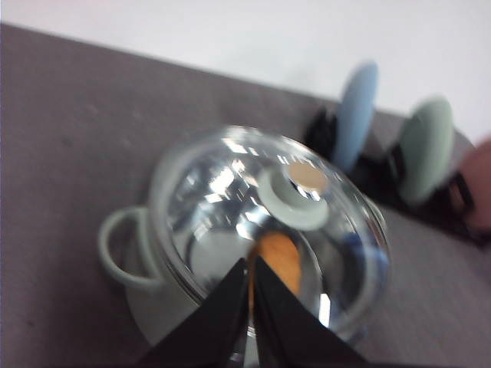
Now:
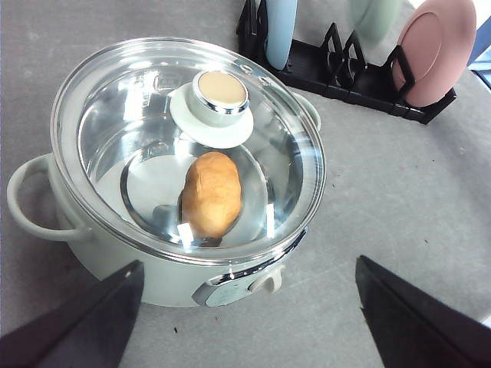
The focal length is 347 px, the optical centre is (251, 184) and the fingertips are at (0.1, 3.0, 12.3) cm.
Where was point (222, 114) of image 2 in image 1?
[303, 196]
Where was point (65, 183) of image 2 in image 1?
[154, 235]
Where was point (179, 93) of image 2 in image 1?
[265, 175]
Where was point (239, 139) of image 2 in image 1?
[312, 224]
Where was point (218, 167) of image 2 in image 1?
[281, 248]
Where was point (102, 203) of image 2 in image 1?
[179, 260]
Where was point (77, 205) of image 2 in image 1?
[159, 256]
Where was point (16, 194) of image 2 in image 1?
[108, 238]
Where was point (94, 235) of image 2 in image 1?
[164, 288]
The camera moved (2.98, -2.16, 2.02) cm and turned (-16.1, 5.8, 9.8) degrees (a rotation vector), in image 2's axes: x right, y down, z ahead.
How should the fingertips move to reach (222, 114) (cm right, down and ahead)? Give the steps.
Match in image 1: (303, 196)
Lens distortion: small
Without the rotation = (303, 196) rotated by (16.1, -5.8, -9.8) degrees = (261, 91)
Shift in x = 261 - 222 = 39 px
Pixels from centre = 261 - 251 = 10 px
Depth = (focal length * move right - pixels from centre * move ahead) / shift = (347 * 2.98 - 10 * 2.02) / 39 = (1034.06 - 20.2) / 39 = 1013.86 / 39 = 26.0 cm
Right of the camera = (x - centre x) * depth / focal length = (222 - 251) * 26.0 / 347 = -2.2 cm
Down from the camera = (y - centre y) * depth / focal length = (114 - 184) * 26.0 / 347 = -5.2 cm
From the fingertips = (right, down, depth) - fingertips = (-2.2, -5.2, 26.0) - (0.1, 3.0, 12.3) = (-2.3, -8.2, 13.7) cm
Between the fingers? no
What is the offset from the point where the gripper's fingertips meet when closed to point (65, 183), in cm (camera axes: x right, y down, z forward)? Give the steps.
Match in image 1: (154, 235)
Lens distortion: small
Without the rotation = (154, 235) rotated by (16.1, -5.8, -9.8) degrees = (118, 157)
Shift in x = 118 - 65 = 53 px
Pixels from centre = 118 - 251 = -133 px
Depth = (focal length * move right - pixels from centre * move ahead) / shift = (347 * 2.98 - (-133) * 2.02) / 53 = (1034.06 - (-268.66)) / 53 = 1302.72 / 53 = 24.6 cm
Right of the camera = (x - centre x) * depth / focal length = (65 - 251) * 24.6 / 347 = -13.2 cm
Down from the camera = (y - centre y) * depth / focal length = (183 - 184) * 24.6 / 347 = -0.1 cm
From the fingertips = (right, down, depth) - fingertips = (-13.2, -0.1, 24.6) - (0.1, 3.0, 12.3) = (-13.3, -3.1, 12.3) cm
Between the fingers? no
